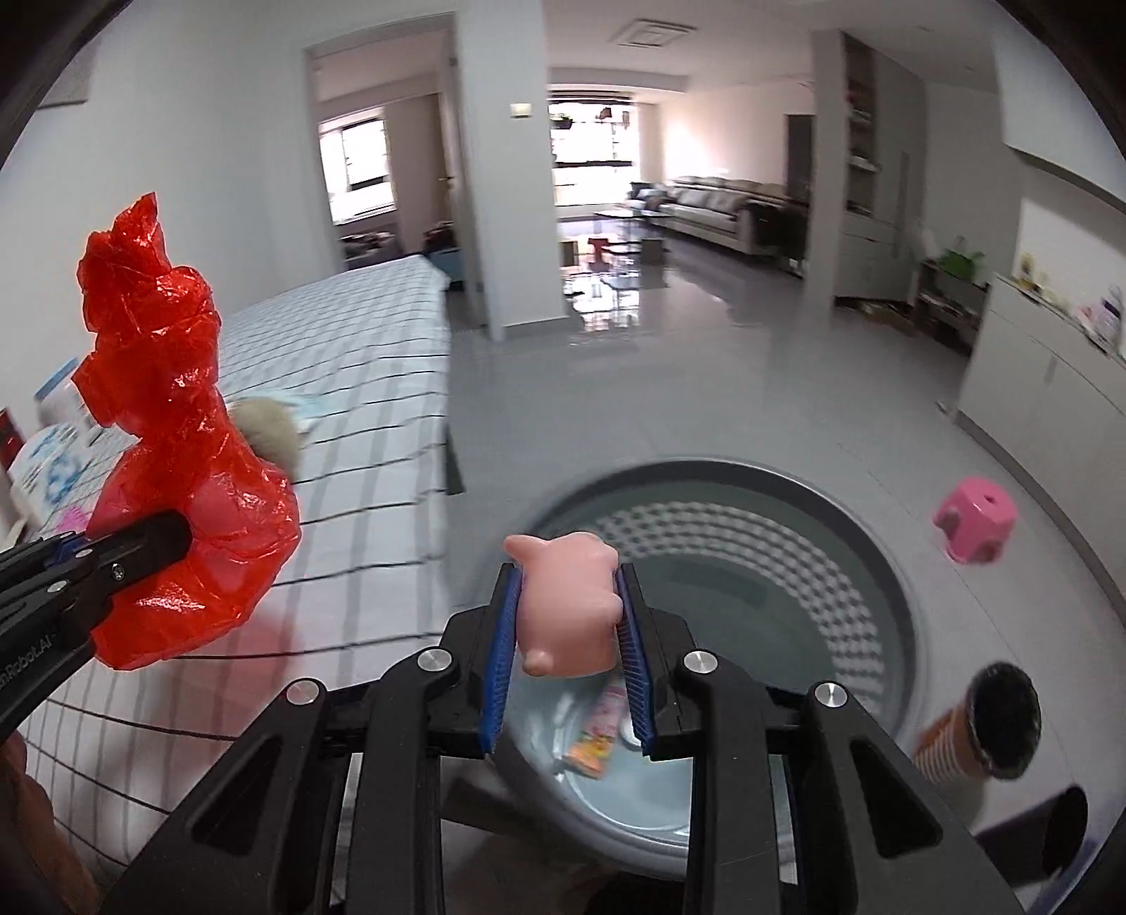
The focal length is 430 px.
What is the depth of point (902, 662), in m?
0.170
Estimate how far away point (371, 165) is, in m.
4.202
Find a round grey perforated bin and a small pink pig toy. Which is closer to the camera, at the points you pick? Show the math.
Round grey perforated bin: pixel (780, 583), depth ≈ 30.6 cm
Small pink pig toy: pixel (568, 611), depth ≈ 10.4 cm
Depths: 10.4 < 30.6
Closer: small pink pig toy
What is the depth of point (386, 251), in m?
3.510
